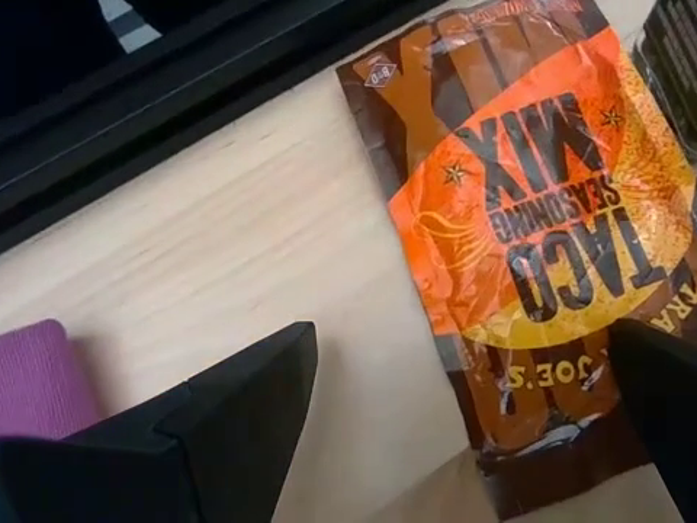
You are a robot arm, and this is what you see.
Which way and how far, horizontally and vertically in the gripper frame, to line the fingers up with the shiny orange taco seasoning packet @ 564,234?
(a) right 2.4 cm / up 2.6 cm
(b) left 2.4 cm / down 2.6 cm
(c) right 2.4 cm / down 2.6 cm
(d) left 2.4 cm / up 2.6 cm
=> (a)
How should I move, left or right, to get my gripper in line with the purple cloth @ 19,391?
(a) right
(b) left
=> (b)
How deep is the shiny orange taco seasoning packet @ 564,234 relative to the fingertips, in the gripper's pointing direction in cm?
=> 0.6 cm
